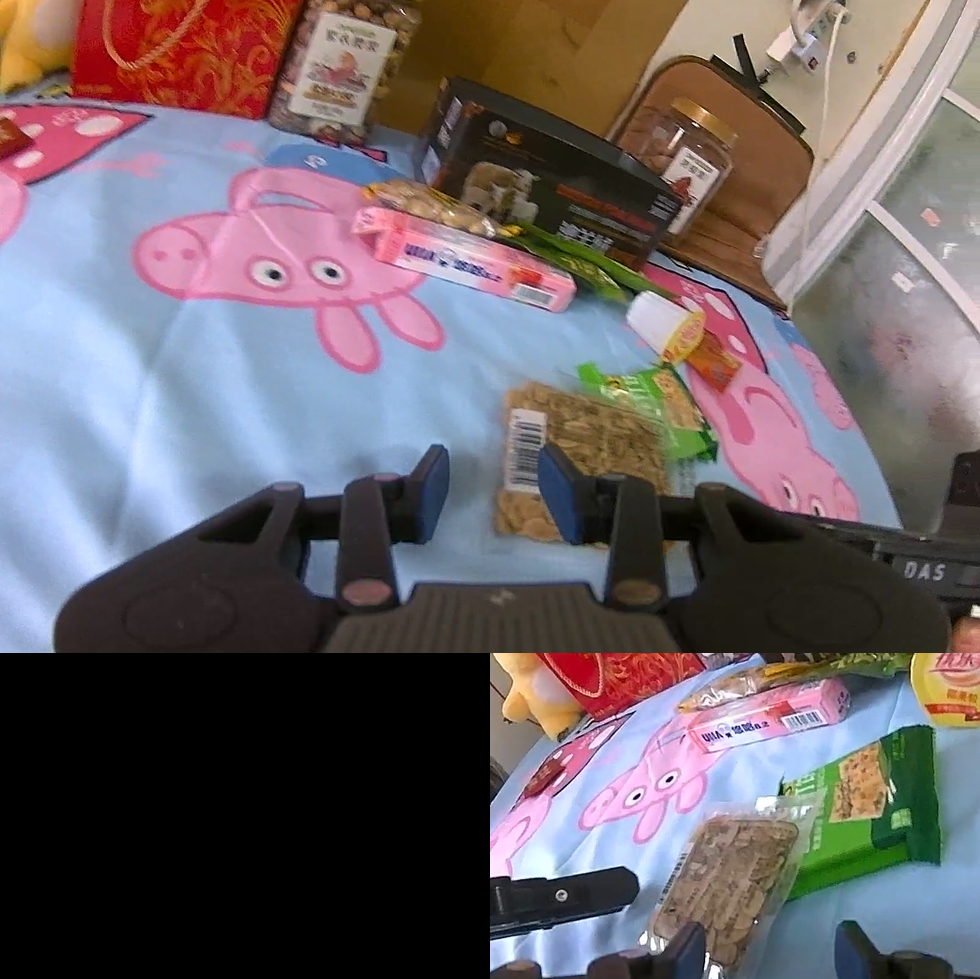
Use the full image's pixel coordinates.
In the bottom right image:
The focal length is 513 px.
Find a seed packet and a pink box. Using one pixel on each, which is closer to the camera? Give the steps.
Seed packet: pixel (727, 886), depth ≈ 19.9 cm
Pink box: pixel (768, 715), depth ≈ 30.0 cm
Depths: 19.9 < 30.0
Closer: seed packet
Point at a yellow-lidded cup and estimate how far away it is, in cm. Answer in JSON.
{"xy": [963, 674], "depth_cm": 20.2}
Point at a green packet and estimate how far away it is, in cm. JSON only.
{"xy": [871, 797], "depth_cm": 18.9}
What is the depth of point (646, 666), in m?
0.552
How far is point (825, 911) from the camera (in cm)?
19.0
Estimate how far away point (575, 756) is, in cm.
57.6
